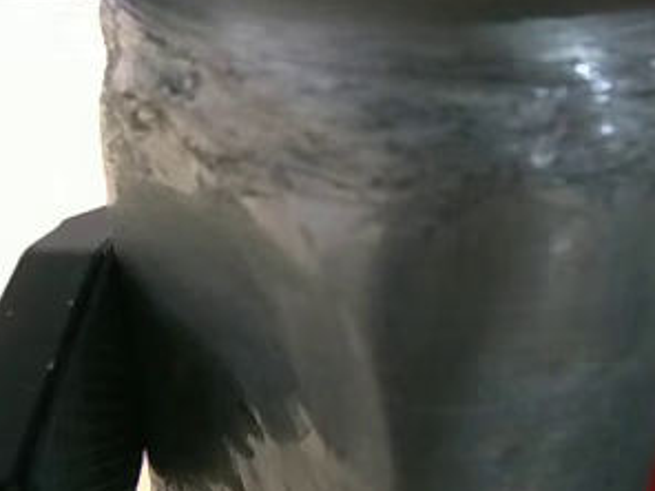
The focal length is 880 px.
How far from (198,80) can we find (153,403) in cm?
3.2

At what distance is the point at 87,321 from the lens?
70 millimetres

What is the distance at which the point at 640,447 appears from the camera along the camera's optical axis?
0.062m

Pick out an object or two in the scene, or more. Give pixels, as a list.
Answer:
- jar (448,370)

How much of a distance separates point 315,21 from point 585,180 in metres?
0.020

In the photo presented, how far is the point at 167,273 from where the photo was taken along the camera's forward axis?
0.066m

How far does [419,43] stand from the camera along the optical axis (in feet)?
0.179

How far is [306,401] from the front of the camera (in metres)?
0.063

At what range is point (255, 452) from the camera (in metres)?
0.068

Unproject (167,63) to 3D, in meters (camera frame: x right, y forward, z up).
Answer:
(-0.011, 0.061, 0.013)

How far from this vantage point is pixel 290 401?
63 millimetres

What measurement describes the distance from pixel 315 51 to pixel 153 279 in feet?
0.076

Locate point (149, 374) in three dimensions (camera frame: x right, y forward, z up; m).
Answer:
(-0.015, 0.077, -0.011)

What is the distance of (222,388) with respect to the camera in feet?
0.221
